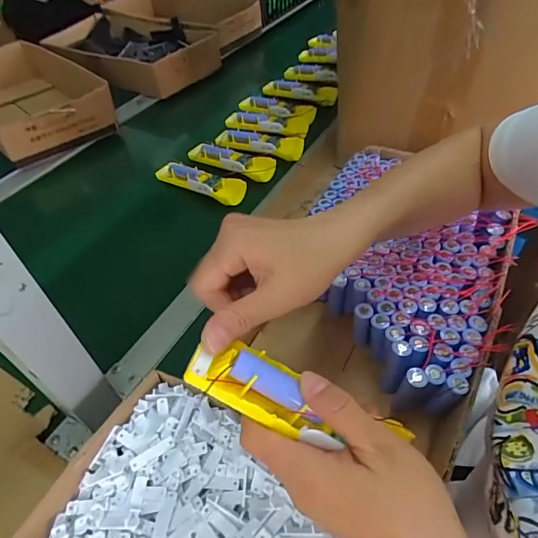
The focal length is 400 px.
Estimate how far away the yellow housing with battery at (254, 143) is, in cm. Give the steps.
Opposite edges: (215, 139), (303, 150)
True span: about 16.0 cm
Span in the image = sqrt((303 - 215)^2 + (150 - 139)^2) = 89 px
Distance = focal length * true span / span in the image = 400 * 16.0 / 89 = 71.9 cm
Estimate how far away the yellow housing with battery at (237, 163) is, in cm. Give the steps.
Opposite edges: (187, 152), (274, 172)
True span: about 15.3 cm
Span in the image = sqrt((274 - 187)^2 + (172 - 152)^2) = 89 px
Distance = focal length * true span / span in the image = 400 * 15.3 / 89 = 68.8 cm
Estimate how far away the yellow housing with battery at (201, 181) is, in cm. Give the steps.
Opposite edges: (156, 171), (245, 195)
True span: about 15.1 cm
Span in the image = sqrt((245 - 156)^2 + (195 - 171)^2) = 92 px
Distance = focal length * true span / span in the image = 400 * 15.1 / 92 = 65.7 cm
